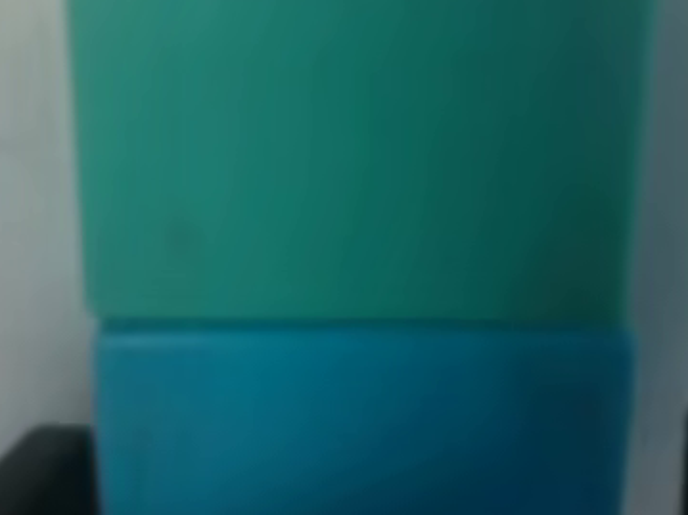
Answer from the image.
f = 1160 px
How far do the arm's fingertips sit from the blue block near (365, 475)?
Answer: The distance from the fingertips to the blue block near (365, 475) is 29 millimetres.
